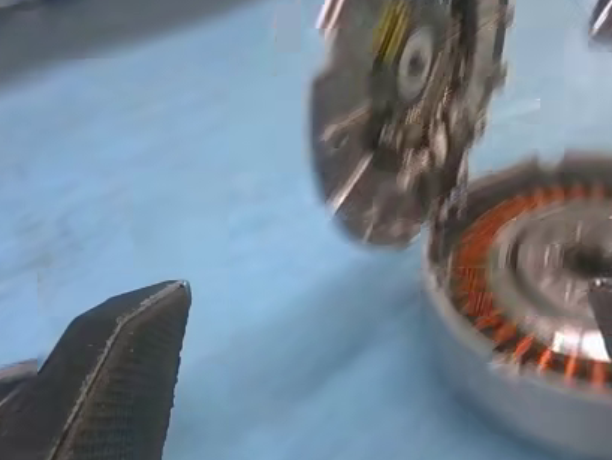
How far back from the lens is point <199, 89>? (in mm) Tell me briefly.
Somewhere near 365 millimeters.
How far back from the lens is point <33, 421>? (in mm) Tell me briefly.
Somewhere near 64 millimeters.
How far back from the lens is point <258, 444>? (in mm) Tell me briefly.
Somewhere near 163 millimeters.
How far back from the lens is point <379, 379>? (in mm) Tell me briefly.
Somewhere near 175 millimeters.
